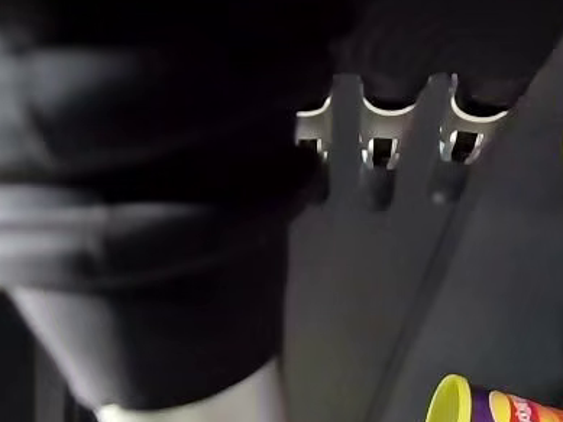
**Question:** Give the depth of the spot at pixel (472, 45) relative to the camera.
Options: 0.05 m | 0.04 m | 0.08 m | 0.03 m
**Answer:** 0.08 m

**Question:** Give the depth of the spot at pixel (384, 168) relative to the camera.
Options: 0.16 m | 0.11 m
**Answer:** 0.16 m

**Question:** Give the depth of the spot at pixel (424, 23) relative to the camera.
Options: 0.05 m | 0.07 m
**Answer:** 0.07 m

